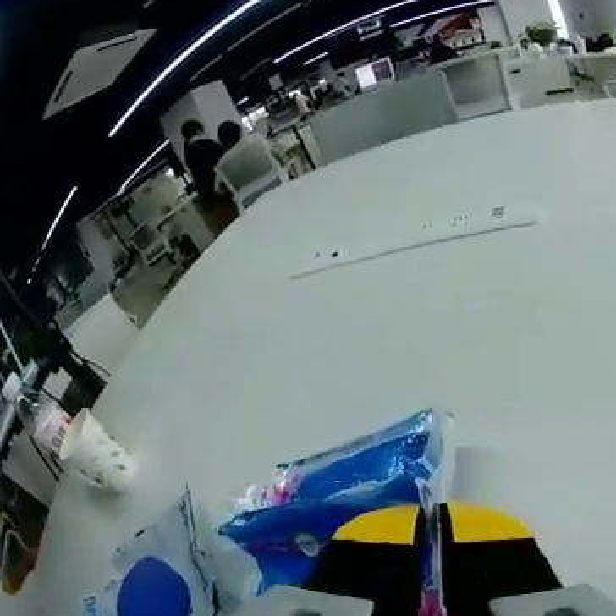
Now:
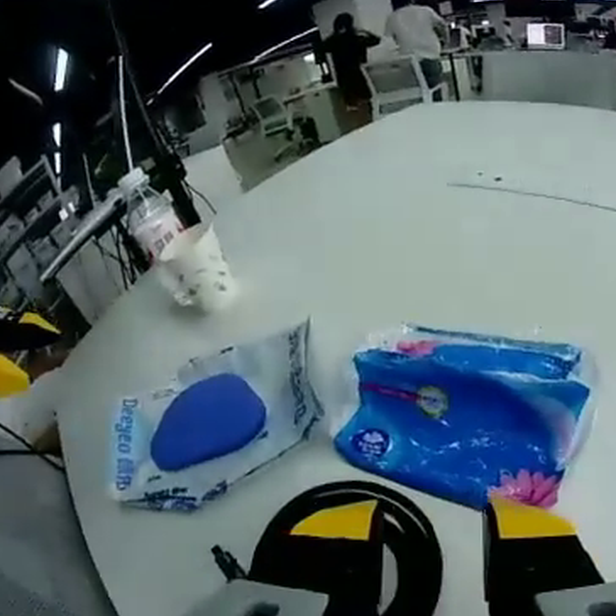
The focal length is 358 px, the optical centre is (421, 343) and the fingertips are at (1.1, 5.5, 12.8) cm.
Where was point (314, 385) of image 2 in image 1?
[207, 554]
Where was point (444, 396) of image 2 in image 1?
[314, 537]
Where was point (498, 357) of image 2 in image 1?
[353, 467]
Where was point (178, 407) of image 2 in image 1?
[125, 596]
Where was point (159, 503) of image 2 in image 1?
out of view
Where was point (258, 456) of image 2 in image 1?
out of view
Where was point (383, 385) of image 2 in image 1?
[262, 543]
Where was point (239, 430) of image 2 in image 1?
[175, 608]
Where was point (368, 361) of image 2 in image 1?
[230, 531]
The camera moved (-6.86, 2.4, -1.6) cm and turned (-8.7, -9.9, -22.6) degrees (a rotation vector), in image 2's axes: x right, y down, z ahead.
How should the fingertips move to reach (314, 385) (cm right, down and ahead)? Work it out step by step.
Match in image 1: (207, 554)
Lens distortion: too large to triangulate
Depth by eye ≈ 24.0 cm
Right of the camera ≈ -7.5 cm
Down from the camera ≈ 2.9 cm
Offset = (right, down, depth) - fingertips = (-7.5, 2.9, 24.0) - (1.1, 5.5, 12.8) = (-8.6, -2.6, 11.2) cm
Would closing now pinch that exact spot? no
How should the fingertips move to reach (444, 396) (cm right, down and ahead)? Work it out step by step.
Match in image 1: (314, 537)
Lens distortion: too large to triangulate
Depth by eye ≈ 19.5 cm
Right of the camera = (x - centre x) · depth / focal length = (444 - 421) · 19.5 / 358 = 1.3 cm
Down from the camera = (y - centre y) · depth / focal length = (396 - 343) · 19.5 / 358 = 2.9 cm
Offset = (right, down, depth) - fingertips = (1.3, 2.9, 19.5) - (1.1, 5.5, 12.8) = (0.2, -2.6, 6.7) cm
Would closing now pinch that exact spot? no
